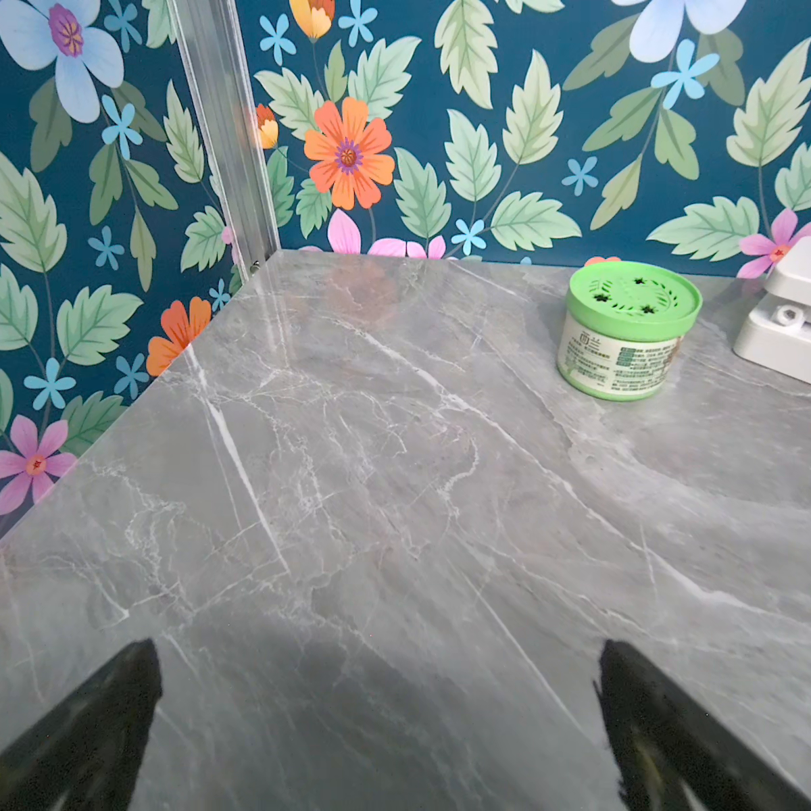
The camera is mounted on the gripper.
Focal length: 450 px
For the tool tip to get to the green-lidded jar at <634, 305>, move it 134 millimetres to the right, 21 millimetres up and 184 millimetres forward.
